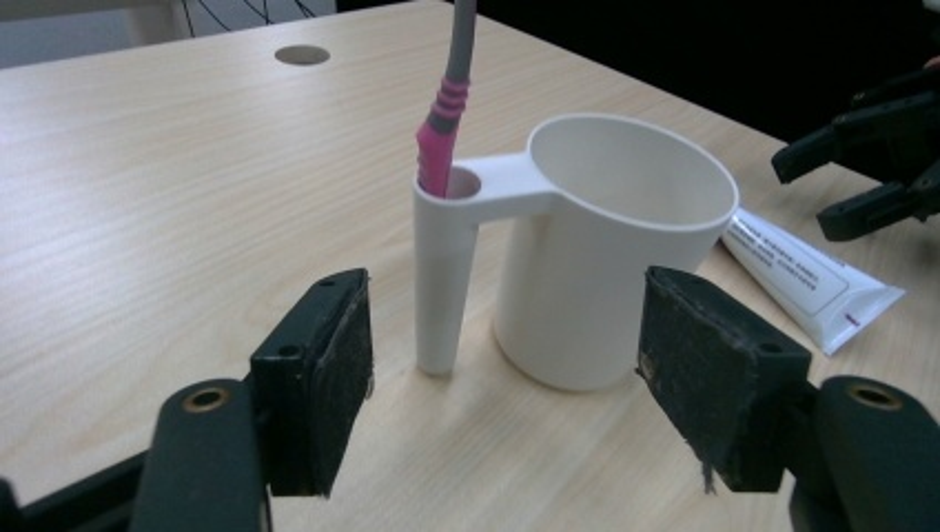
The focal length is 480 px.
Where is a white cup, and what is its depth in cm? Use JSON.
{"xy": [612, 247], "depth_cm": 15.3}
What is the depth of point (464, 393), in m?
0.209
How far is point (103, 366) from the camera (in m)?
0.195
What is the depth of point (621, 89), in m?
0.472
